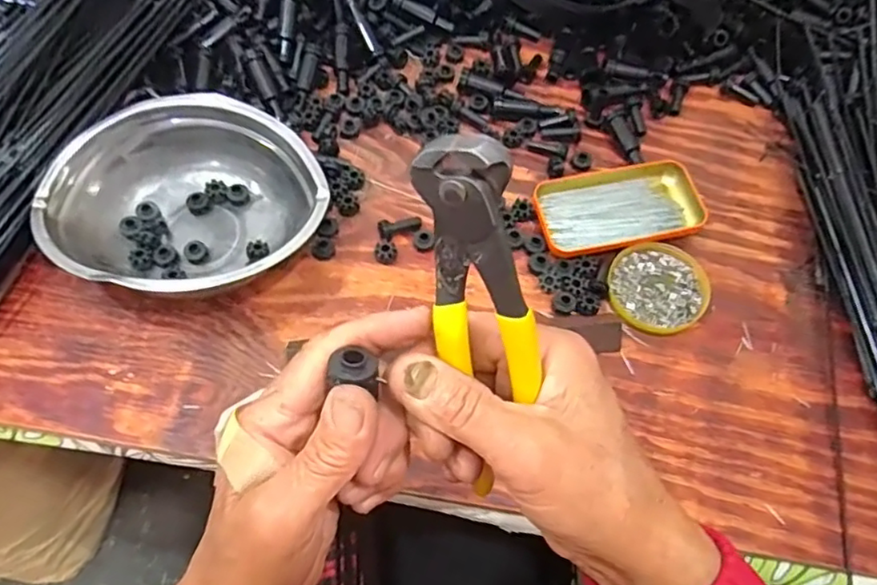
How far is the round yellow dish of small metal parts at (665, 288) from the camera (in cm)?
52.4
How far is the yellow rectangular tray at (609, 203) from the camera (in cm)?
55.2
